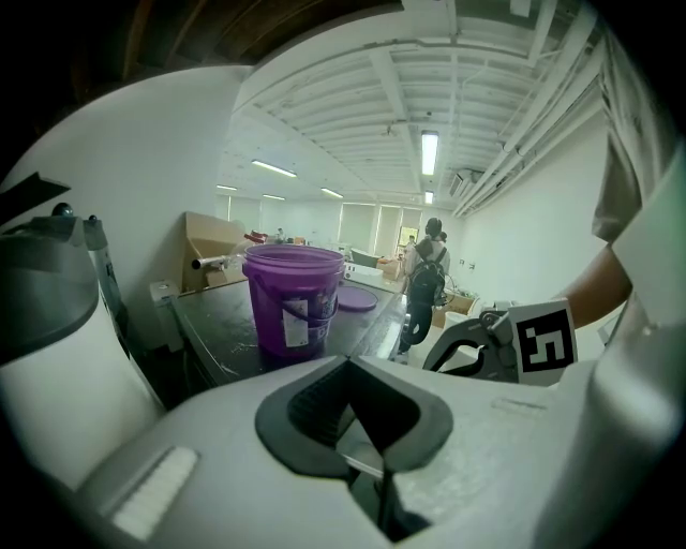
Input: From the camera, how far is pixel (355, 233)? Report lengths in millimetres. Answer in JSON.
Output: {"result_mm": 4886}
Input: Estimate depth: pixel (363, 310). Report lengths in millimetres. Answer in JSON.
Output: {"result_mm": 446}
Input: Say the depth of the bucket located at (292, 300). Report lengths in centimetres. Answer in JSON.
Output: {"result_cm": 20.2}
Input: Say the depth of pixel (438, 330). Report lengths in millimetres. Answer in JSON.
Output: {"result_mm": 2363}
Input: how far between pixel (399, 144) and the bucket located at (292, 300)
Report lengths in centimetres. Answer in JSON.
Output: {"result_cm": 291.3}
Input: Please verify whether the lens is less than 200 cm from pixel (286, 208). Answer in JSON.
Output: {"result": false}
